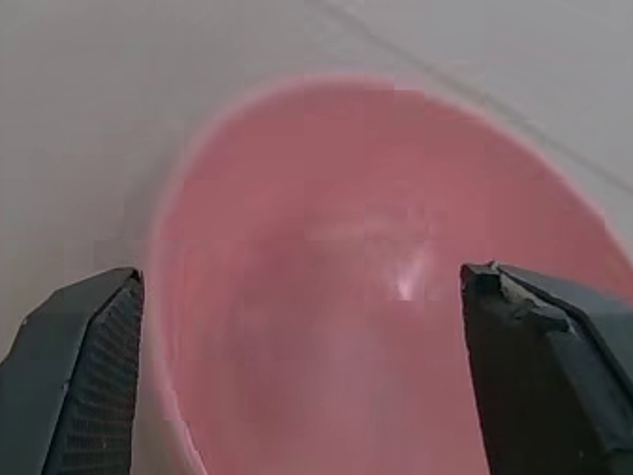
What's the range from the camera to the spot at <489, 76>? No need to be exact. 34 cm
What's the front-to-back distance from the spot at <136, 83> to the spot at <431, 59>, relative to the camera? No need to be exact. 9 cm
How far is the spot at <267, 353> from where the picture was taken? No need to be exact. 21 cm
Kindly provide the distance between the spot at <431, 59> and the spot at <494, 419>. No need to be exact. 26 cm
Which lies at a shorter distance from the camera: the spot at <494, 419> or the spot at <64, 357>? the spot at <64, 357>
